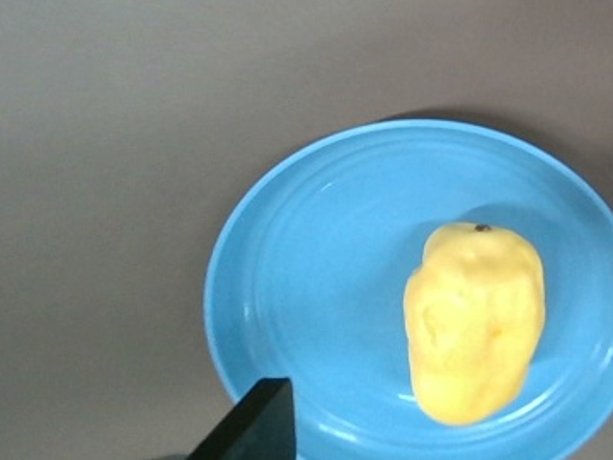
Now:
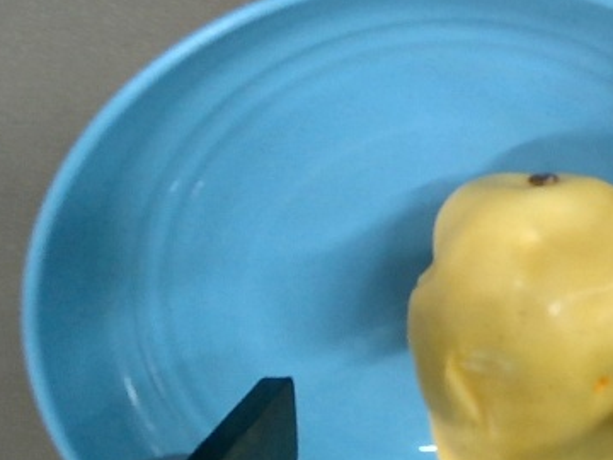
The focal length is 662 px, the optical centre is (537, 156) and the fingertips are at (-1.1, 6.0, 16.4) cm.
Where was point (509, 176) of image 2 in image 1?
[466, 224]
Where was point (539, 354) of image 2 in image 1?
[468, 315]
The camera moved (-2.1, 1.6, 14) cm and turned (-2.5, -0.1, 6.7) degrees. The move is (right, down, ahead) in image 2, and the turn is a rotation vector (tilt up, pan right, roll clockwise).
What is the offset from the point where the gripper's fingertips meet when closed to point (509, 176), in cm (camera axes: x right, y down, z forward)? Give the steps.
Same point in image 1: (466, 224)
Lens distortion: small
With the camera's turn undone = (466, 224) rotated by (2.5, 0.1, -6.7) degrees = (474, 203)
Parallax in x = 474 - 509 = -35 px
Pixels from centre = 474 - 537 = -63 px
Depth = (focal length × move right - pixels from centre × move ahead) / parallax = (662 × (-2.1) - (-63) × 14) / (-35) = (-1390.2 - (-882)) / (-35) = -508.2 / (-35) = 14.5 cm
Right of the camera = (x - centre x) × depth / focal length = (509 - 537) × 14.5 / 662 = -0.6 cm
Down from the camera = (y - centre y) × depth / focal length = (176 - 156) × 14.5 / 662 = 0.4 cm
Offset = (right, down, depth) - fingertips = (-0.6, 0.4, 14.5) - (-1.1, 6.0, 16.4) = (0.5, -5.6, -1.9) cm
If I closed now, would that point be between the fingertips? no
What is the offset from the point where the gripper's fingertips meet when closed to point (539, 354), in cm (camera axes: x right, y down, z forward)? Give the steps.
Same point in image 1: (468, 315)
Lens distortion: small
With the camera's turn undone = (468, 315) rotated by (2.5, 0.1, -6.7) degrees = (487, 292)
Parallax in y = 292 - 354 = -62 px
Pixels from centre = 292 - 156 = 136 px
Depth = (focal length × move down - pixels from centre × move ahead) / parallax = (662 × 1.6 - 136 × 14) / (-62) = (1059.2 - 1904) / (-62) = -844.8 / (-62) = 13.6 cm
Right of the camera = (x - centre x) × depth / focal length = (539 - 537) × 13.6 / 662 = 0.0 cm
Down from the camera = (y - centre y) × depth / focal length = (354 - 156) × 13.6 / 662 = 4.1 cm
Offset = (right, down, depth) - fingertips = (0.0, 4.1, 13.6) - (-1.1, 6.0, 16.4) = (1.1, -1.9, -2.8) cm
If I closed now, would that point be between the fingertips? no
